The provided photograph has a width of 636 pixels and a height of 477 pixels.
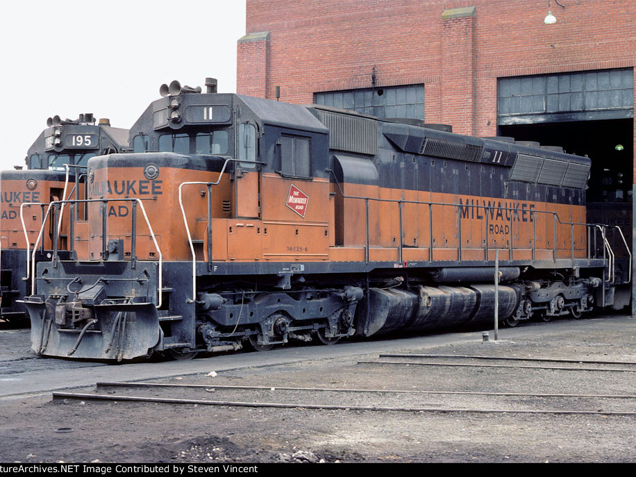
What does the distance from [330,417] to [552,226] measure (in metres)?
13.3

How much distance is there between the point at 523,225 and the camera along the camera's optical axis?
58.5 feet

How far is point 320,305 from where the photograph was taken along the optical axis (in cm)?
1234

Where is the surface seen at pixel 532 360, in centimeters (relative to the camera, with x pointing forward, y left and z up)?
(1072, -280, -160)

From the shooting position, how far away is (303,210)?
11875 mm

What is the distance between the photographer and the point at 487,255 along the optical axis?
1604cm

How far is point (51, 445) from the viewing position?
566 cm

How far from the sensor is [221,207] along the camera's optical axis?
10987mm

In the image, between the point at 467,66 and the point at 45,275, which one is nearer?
the point at 45,275

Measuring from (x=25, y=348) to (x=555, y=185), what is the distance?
12513 mm

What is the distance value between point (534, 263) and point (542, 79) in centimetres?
595

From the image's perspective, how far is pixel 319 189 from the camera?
12250mm

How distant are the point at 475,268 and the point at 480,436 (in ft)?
32.8

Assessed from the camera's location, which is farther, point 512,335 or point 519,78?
point 519,78

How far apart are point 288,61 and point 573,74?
8018 millimetres

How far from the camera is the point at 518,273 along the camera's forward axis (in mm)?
16665

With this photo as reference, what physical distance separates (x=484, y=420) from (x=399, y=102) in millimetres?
16813

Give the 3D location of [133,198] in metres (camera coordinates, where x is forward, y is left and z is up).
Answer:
(10.62, 2.38, 0.52)

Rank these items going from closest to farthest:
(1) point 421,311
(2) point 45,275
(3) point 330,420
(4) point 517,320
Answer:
(3) point 330,420 < (2) point 45,275 < (1) point 421,311 < (4) point 517,320

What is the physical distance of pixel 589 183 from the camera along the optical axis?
25.6 metres

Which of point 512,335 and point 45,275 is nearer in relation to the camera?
point 45,275

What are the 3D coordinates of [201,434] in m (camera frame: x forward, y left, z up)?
(6.03, 0.85, -1.44)

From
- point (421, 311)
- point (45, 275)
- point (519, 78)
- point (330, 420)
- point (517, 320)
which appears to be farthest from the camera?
point (519, 78)
